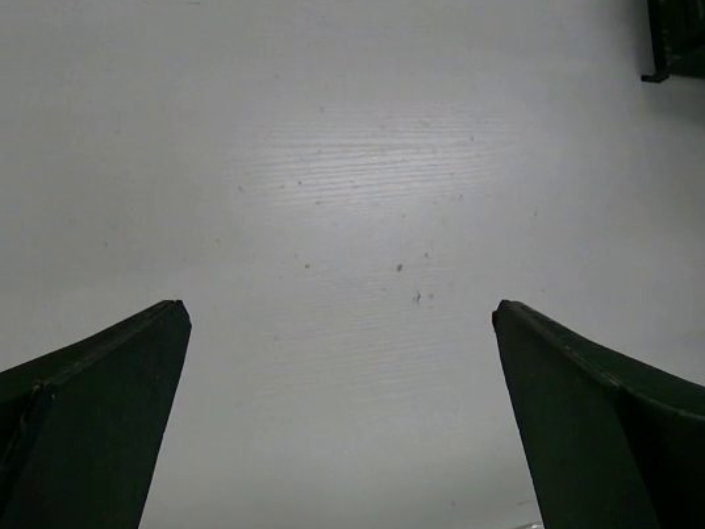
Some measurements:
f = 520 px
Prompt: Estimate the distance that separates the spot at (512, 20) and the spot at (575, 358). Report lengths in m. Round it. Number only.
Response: 0.43

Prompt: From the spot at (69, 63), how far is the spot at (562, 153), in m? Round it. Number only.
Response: 0.39

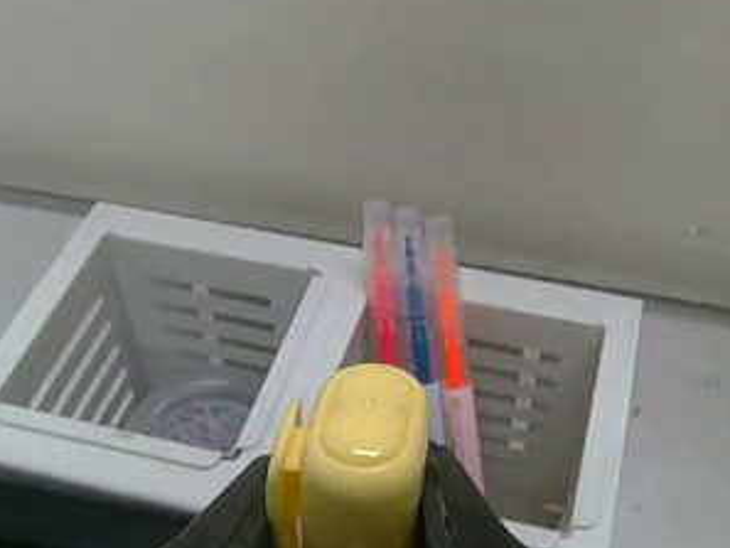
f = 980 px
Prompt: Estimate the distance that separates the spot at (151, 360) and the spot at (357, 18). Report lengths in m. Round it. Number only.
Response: 0.18

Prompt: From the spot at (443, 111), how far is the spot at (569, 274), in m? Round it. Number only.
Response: 0.11

